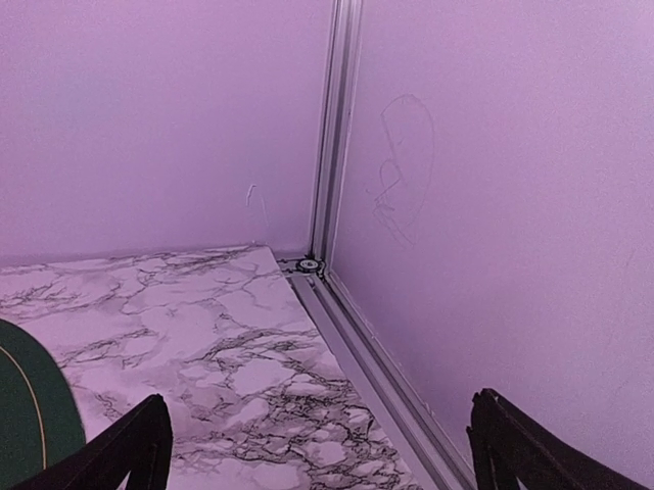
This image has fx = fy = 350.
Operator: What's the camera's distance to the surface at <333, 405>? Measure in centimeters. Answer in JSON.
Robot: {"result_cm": 27.6}
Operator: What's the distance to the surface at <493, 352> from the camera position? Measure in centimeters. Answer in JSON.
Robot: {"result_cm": 25.1}
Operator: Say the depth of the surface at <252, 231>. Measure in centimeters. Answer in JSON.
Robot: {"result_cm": 52.4}
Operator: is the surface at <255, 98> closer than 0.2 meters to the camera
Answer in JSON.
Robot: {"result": false}
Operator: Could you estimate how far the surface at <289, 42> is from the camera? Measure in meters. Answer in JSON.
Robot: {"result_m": 0.414}
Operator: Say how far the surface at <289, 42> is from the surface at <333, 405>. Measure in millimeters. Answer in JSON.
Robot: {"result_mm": 428}
